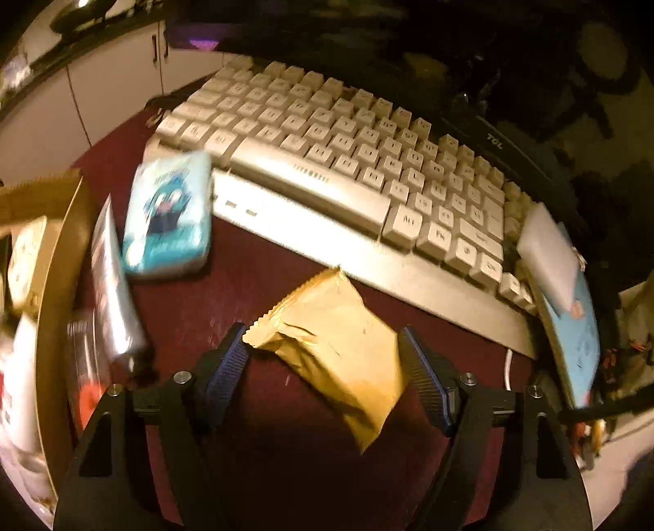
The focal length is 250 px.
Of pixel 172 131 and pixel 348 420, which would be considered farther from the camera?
pixel 172 131

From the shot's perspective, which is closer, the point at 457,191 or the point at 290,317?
the point at 290,317

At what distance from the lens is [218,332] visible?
4.90 inches

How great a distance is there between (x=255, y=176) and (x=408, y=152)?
0.362 ft

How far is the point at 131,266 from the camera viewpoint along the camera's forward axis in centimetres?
10.8

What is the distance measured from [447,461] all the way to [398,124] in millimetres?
208

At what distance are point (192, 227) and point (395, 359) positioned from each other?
0.403 feet

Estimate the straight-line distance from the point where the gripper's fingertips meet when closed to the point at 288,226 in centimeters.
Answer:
6.7

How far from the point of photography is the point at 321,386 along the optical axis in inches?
4.30

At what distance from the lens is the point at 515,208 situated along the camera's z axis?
0.175m

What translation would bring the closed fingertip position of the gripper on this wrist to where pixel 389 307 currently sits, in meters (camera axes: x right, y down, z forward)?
(0.041, -0.010, 0.021)

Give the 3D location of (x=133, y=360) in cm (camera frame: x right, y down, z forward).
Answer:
(-9.6, 4.7, 9.4)

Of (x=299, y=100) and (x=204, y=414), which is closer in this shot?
(x=204, y=414)

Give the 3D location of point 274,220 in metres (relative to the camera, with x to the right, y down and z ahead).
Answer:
(-0.030, -0.029, 0.150)

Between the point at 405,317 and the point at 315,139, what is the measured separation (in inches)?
5.18

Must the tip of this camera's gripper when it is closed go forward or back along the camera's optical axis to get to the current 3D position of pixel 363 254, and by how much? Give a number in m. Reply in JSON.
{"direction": "forward", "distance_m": 0.024}

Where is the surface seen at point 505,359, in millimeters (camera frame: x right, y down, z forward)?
(147, 75, 157)

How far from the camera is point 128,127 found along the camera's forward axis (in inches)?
6.58

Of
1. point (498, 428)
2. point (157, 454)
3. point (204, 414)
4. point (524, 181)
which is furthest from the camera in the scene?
point (524, 181)

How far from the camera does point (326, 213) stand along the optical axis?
154 millimetres

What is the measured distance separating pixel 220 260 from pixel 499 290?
19.8cm

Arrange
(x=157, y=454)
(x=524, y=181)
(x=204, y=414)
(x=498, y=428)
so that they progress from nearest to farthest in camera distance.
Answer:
(x=204, y=414)
(x=157, y=454)
(x=498, y=428)
(x=524, y=181)

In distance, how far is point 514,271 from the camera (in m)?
0.160

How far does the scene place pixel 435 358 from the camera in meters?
0.087

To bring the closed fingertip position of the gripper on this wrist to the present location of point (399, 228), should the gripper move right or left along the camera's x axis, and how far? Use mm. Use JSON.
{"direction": "right", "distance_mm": 46}

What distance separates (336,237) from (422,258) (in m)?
0.061

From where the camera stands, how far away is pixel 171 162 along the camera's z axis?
131 millimetres
